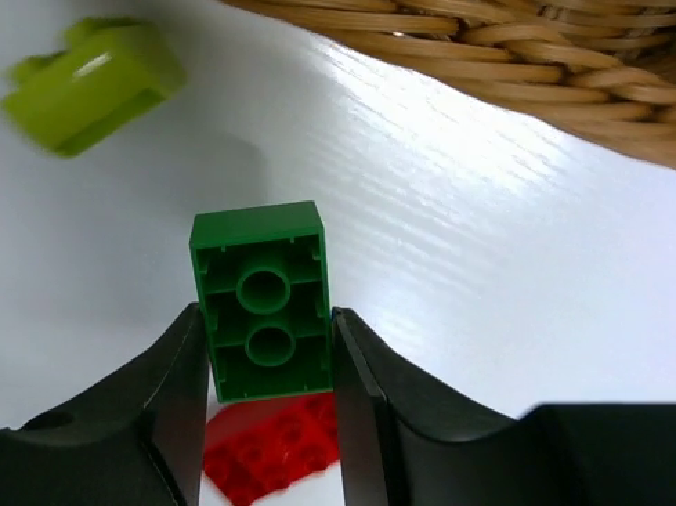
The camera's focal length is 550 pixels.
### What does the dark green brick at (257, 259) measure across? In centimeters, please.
About 3.1 centimeters, judging by the image.

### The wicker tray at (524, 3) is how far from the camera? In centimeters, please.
Approximately 14.9 centimeters.

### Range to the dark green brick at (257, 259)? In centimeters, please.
Looks like 13.4 centimeters.

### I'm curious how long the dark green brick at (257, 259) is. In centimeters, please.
Roughly 4.9 centimeters at its longest.

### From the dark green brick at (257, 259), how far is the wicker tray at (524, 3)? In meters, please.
Around 0.102 meters.

